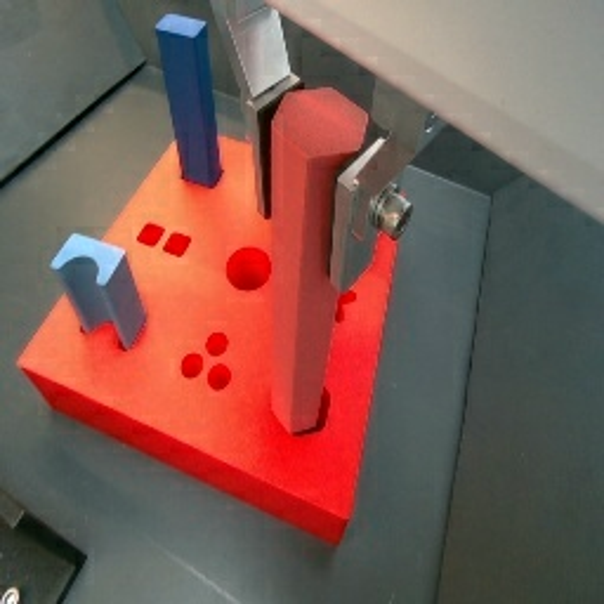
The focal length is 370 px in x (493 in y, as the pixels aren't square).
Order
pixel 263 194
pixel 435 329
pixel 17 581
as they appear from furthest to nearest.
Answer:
pixel 435 329 > pixel 17 581 > pixel 263 194

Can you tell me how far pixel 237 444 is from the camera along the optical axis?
223 mm

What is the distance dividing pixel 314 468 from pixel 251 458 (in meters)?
0.038

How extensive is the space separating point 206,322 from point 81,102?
35.1 centimetres

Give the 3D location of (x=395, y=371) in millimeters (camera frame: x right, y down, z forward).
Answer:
(84, 44, 310)

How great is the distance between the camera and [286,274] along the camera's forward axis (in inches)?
6.29

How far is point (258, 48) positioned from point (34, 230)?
34.8cm

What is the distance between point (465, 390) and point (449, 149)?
0.223 meters

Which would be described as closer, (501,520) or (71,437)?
(501,520)

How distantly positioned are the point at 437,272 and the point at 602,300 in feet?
0.439

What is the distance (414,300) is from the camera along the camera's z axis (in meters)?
0.347

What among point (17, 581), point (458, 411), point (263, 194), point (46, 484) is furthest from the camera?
point (458, 411)

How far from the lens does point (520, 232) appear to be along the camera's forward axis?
35.4 centimetres

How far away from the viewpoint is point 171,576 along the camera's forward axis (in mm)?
232

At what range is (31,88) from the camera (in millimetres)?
429

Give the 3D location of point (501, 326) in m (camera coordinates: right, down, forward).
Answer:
(0.174, 0.016, 0.308)

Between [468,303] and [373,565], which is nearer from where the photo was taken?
[373,565]

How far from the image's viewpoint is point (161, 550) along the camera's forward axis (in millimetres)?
238

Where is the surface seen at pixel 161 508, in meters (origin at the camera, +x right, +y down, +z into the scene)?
(-0.092, 0.106, 0.251)

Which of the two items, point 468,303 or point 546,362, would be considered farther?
point 468,303

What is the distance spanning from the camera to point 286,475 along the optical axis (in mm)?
216

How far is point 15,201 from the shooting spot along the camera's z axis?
390 mm

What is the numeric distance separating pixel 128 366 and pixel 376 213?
0.637 ft
